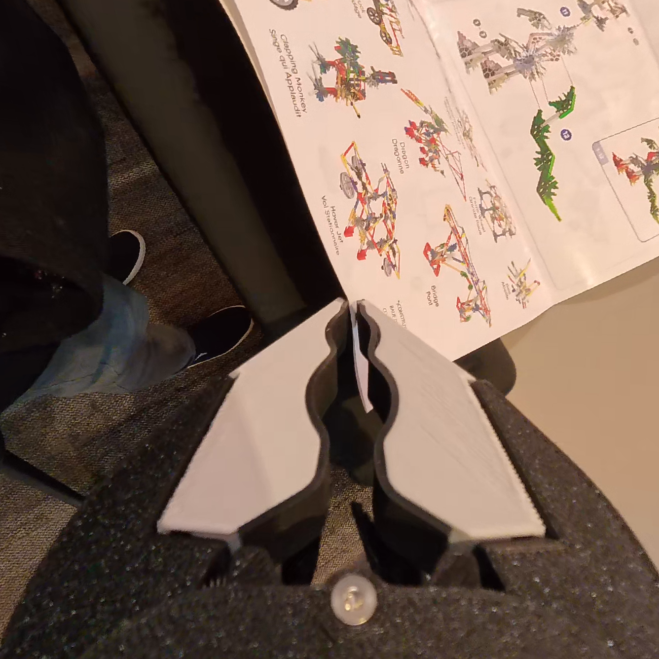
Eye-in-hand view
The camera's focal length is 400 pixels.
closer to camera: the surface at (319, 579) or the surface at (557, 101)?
The surface at (557, 101) is closer to the camera.
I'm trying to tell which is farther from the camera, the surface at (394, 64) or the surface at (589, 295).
That's the surface at (589, 295).
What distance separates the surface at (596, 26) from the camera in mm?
Maybe 240 mm.
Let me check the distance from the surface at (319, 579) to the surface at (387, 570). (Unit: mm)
Close to 1067 mm.
